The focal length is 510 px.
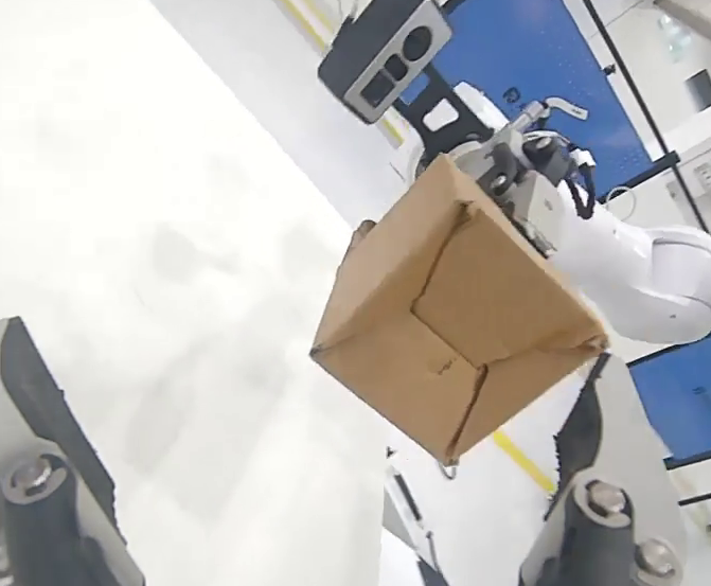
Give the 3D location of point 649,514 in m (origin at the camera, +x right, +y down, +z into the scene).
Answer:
(0.048, 0.036, 0.081)

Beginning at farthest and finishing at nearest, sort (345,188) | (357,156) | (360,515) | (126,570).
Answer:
(357,156), (345,188), (360,515), (126,570)

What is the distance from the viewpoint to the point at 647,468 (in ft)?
0.291

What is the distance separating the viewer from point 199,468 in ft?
1.102

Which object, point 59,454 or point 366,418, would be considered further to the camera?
point 366,418

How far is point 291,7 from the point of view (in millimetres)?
2797

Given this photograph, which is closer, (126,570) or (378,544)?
(126,570)

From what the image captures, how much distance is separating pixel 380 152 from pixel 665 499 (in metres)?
2.884

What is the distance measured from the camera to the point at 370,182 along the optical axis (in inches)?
98.66

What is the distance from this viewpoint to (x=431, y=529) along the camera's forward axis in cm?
158.4

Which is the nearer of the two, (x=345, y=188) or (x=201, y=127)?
(x=201, y=127)

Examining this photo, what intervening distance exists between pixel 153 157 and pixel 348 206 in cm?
177.4

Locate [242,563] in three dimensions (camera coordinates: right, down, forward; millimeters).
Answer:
(-77, 183, 326)

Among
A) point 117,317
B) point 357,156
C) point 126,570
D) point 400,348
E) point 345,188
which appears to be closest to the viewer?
point 126,570

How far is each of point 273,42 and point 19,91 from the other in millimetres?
2268

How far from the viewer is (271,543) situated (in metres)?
0.355

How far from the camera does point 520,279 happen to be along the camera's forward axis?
177 millimetres

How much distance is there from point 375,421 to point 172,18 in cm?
178.2

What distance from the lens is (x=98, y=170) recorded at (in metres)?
0.390

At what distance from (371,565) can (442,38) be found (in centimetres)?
40.7

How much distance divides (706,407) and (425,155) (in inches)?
170.78

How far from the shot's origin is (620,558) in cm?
7.0

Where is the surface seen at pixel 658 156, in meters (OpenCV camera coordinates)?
(1.858, -0.837, 3.214)
